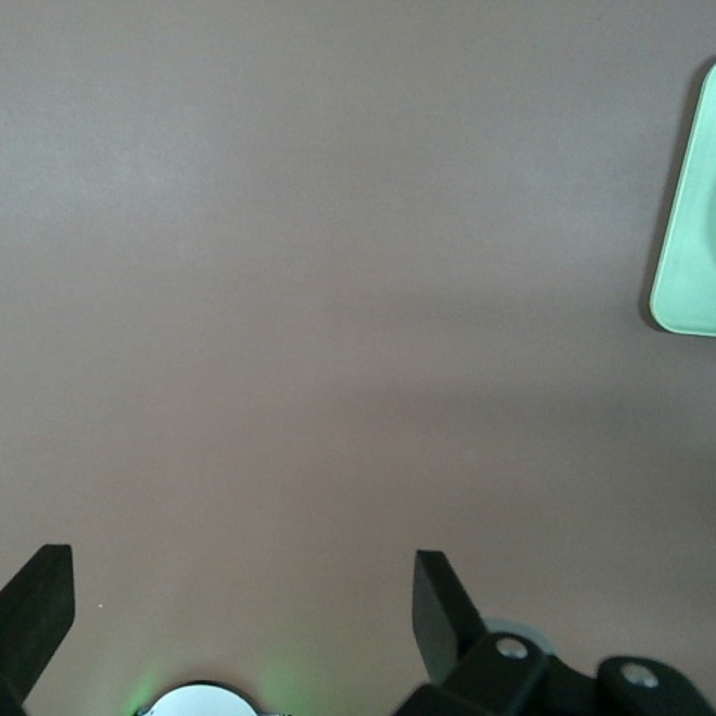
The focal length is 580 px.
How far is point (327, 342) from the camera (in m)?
0.598
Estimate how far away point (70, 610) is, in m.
0.148
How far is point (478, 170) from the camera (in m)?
0.561
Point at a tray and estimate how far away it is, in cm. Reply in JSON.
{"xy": [701, 297], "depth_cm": 57.9}
